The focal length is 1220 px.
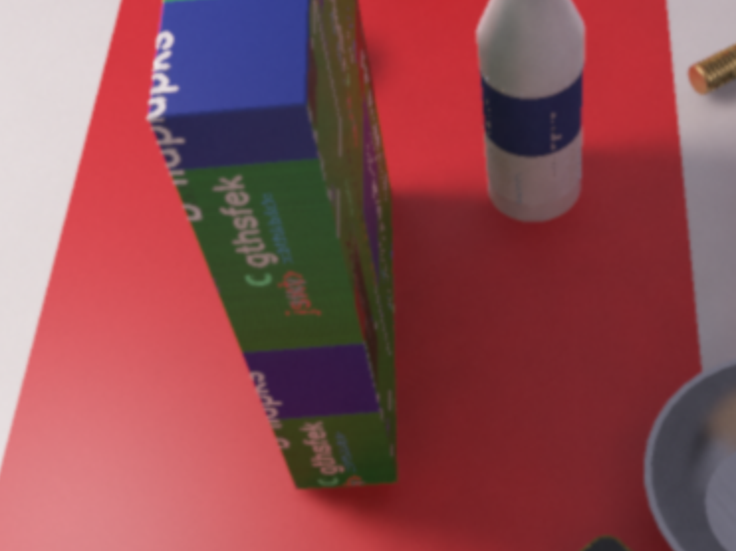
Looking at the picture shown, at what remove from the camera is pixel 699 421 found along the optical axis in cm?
58.7

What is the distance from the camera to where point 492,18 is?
0.60 m

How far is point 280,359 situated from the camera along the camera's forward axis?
1.697 feet

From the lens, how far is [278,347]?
510mm

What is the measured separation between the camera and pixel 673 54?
0.76 meters

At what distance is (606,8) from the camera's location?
79.4cm

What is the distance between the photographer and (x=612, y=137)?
2.389 ft
